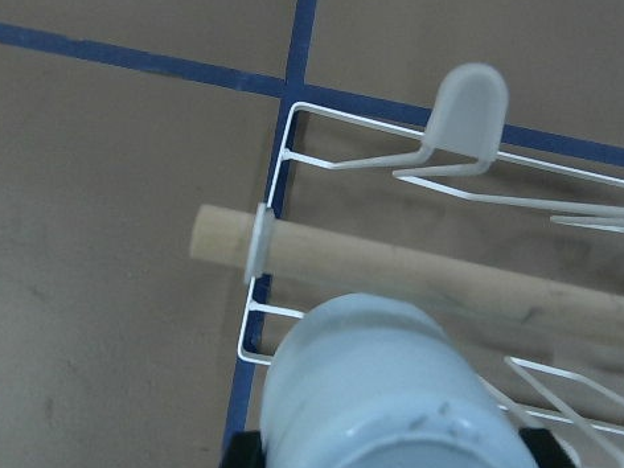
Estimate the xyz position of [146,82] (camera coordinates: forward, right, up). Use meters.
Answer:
(0.318, -0.084, 0.077)

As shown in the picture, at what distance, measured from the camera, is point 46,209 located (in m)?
0.316

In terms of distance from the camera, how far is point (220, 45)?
12.52 inches

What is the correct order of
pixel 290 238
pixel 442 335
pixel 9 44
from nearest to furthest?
pixel 290 238 → pixel 442 335 → pixel 9 44

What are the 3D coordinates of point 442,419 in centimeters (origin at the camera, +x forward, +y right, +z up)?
(12.2, 2.6, -3.7)

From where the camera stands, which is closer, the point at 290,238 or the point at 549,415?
the point at 290,238

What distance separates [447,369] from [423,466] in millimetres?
28

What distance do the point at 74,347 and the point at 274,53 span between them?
0.594 feet

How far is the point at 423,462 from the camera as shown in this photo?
0.121 m

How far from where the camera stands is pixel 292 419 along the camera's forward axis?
140mm

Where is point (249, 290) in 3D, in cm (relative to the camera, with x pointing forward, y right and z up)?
(31.3, -3.2, -2.8)

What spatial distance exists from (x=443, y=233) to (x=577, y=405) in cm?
12.0

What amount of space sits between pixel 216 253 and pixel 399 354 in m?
0.050

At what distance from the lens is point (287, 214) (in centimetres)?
32.0

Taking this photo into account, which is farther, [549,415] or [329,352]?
[549,415]

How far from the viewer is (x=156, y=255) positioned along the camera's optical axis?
0.319 metres

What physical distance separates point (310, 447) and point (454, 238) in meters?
0.218

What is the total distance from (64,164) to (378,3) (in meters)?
0.181

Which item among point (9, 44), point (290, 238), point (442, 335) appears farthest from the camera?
point (9, 44)

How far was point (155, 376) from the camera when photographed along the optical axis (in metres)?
0.320

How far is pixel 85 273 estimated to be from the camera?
1.042 ft

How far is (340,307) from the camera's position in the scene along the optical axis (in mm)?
185
